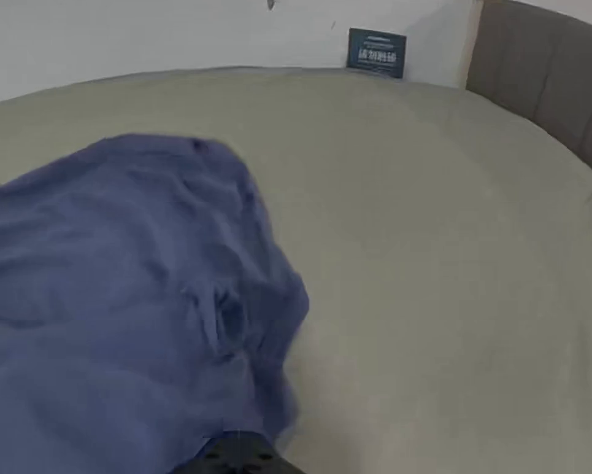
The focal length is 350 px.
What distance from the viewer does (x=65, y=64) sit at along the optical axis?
0.780m

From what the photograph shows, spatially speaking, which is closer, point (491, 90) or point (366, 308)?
point (366, 308)

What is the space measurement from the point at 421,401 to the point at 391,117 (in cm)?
51.1

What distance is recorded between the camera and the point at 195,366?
190 mm

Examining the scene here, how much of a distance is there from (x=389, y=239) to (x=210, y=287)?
17.1 centimetres

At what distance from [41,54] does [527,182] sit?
1.179 m

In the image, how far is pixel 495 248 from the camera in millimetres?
325

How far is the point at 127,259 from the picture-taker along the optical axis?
0.826 feet

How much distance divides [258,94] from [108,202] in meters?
0.429

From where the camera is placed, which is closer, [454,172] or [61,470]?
[61,470]

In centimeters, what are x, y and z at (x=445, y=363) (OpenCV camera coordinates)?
(10.7, 8.5, 22.2)

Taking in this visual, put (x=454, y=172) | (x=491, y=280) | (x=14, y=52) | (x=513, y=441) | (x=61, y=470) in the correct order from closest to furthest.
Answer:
1. (x=61, y=470)
2. (x=513, y=441)
3. (x=491, y=280)
4. (x=454, y=172)
5. (x=14, y=52)

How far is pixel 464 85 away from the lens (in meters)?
0.964

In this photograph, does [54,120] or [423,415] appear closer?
[423,415]

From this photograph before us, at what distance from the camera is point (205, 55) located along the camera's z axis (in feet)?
2.855

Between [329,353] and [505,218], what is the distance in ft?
0.946

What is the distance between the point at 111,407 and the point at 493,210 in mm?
425

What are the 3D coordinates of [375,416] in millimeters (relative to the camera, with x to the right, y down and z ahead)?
(51, 106, 189)

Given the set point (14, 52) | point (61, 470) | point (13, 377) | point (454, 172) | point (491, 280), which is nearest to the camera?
point (61, 470)

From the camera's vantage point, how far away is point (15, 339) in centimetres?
18.0

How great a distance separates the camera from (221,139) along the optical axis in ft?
1.502

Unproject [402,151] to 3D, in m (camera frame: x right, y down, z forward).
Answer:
(0.149, -0.120, 0.472)

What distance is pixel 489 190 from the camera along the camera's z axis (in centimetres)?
41.8
